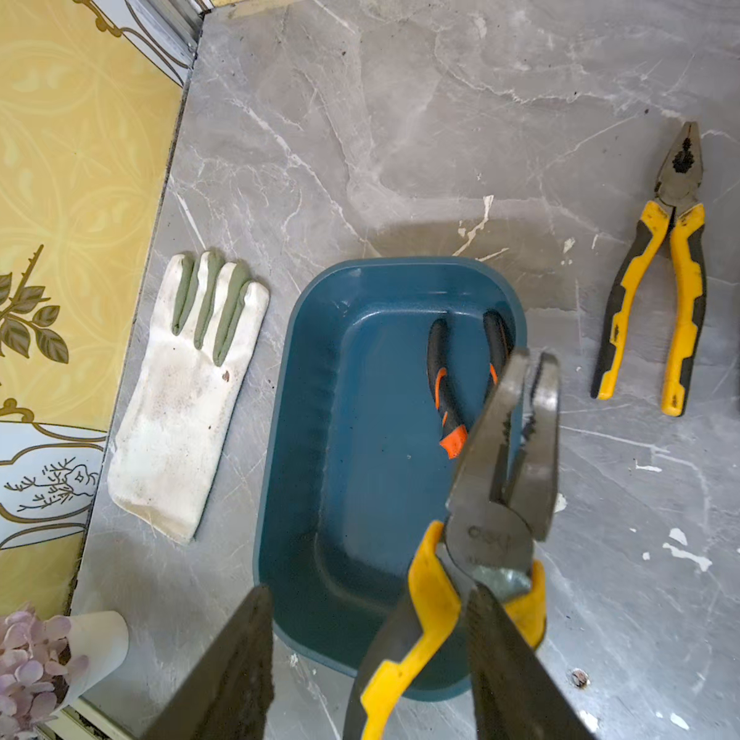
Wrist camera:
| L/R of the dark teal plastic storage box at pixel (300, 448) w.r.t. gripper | left |
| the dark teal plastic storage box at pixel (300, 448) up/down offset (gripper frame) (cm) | 10.1 down |
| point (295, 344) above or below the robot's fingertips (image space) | above |
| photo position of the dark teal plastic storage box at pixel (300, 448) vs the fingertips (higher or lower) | higher |
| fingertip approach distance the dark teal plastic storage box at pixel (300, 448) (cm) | 19.5 |
